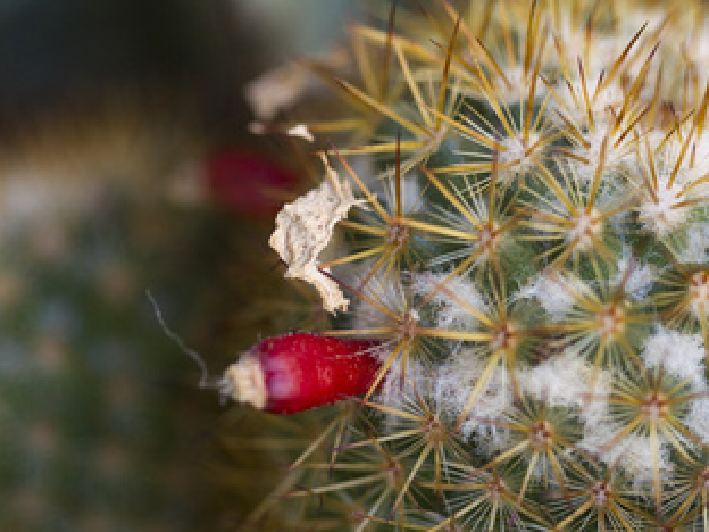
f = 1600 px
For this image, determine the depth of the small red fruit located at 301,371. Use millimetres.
121 mm
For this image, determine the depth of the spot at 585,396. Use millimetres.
119 mm
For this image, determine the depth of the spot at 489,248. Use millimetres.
123 mm
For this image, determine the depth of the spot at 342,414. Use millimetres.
131 mm
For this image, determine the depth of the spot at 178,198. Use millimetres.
165 mm
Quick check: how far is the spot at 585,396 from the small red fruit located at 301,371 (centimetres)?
2.1 cm
